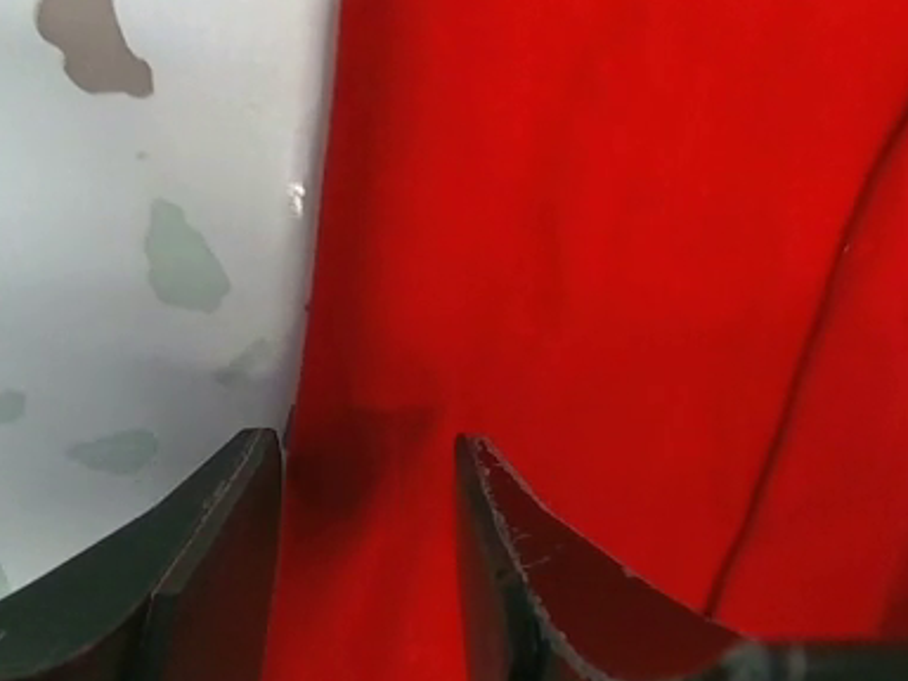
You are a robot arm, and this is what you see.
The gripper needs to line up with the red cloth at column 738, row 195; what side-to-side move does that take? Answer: Right 6.8cm.
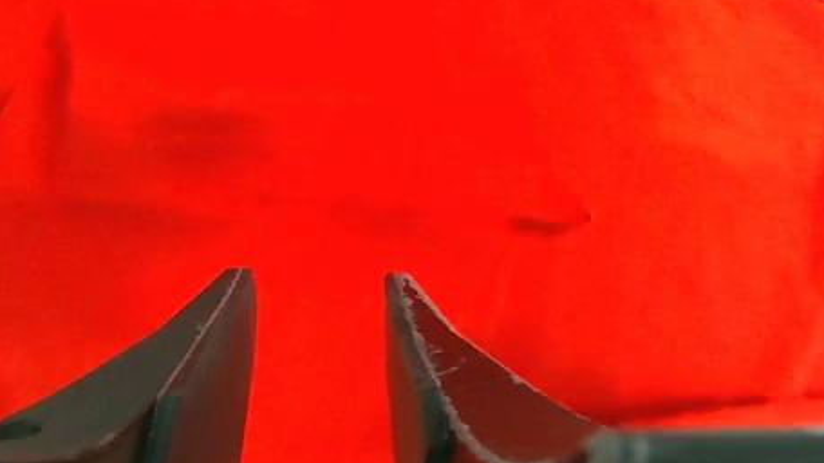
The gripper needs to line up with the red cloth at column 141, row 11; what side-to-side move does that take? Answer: Left 4.8cm.
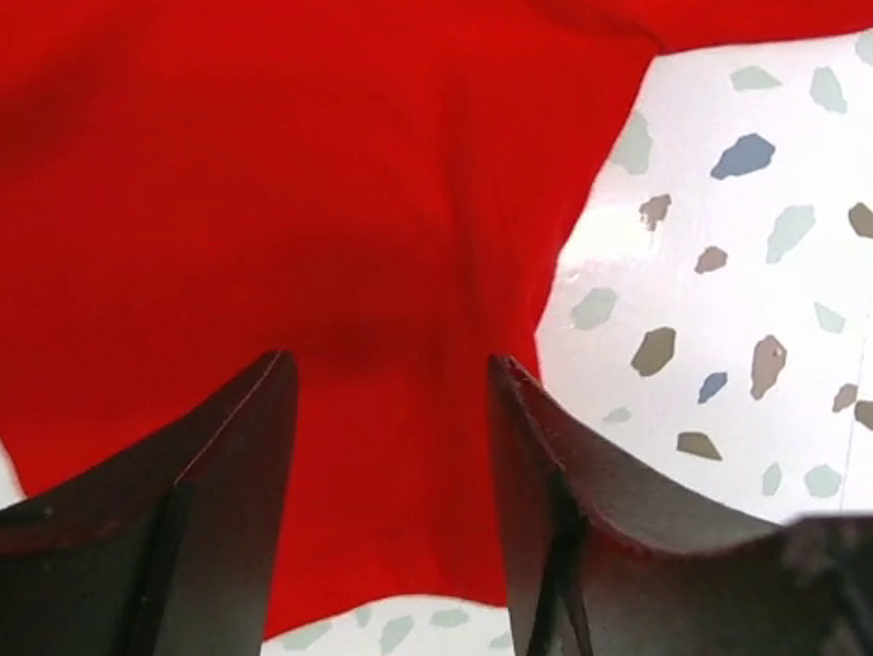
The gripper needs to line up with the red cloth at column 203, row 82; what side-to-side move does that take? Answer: Left 4.4cm.
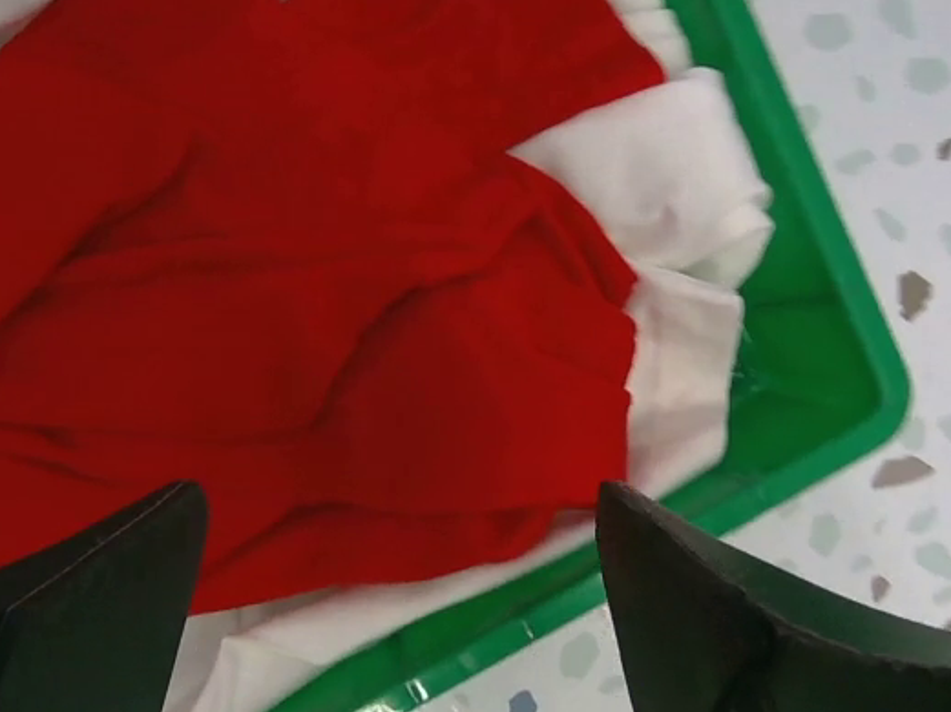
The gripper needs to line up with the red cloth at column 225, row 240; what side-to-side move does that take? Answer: Left 5.2cm.
